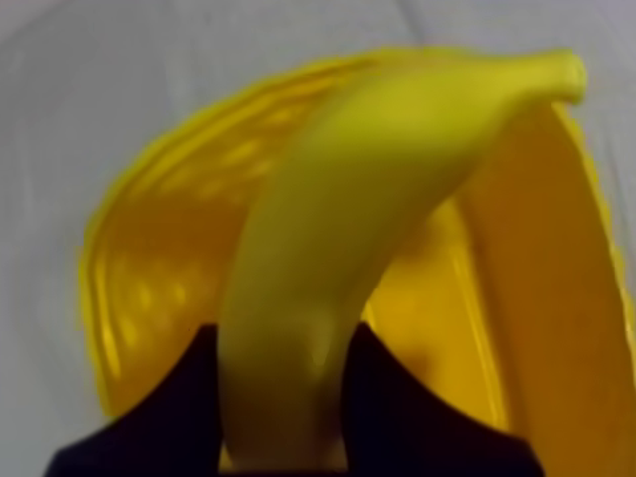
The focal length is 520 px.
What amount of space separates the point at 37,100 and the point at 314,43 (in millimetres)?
234

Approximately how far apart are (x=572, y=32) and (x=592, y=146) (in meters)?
0.072

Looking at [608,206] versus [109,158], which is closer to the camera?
[608,206]

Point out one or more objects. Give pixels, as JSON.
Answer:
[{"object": "basket", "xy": [551, 336]}, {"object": "banana", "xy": [360, 243]}]

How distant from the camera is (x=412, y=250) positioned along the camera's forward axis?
0.894ft

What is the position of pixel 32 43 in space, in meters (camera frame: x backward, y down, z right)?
(-0.377, -0.174, -0.247)

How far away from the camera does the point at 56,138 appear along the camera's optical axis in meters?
0.355

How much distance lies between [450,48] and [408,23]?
32mm

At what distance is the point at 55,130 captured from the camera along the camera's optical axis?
35.7 cm

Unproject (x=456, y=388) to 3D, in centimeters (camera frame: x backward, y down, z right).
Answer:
(-25.9, 7.9, 7.4)

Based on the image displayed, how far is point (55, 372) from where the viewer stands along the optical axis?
33.2 cm

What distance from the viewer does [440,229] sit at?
0.889 feet

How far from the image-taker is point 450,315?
0.873 ft

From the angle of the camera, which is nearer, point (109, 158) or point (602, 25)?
point (602, 25)

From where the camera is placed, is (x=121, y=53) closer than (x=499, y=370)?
No

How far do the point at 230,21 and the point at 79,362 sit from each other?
26.1 centimetres

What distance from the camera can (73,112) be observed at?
0.353 meters

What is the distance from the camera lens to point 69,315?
333mm
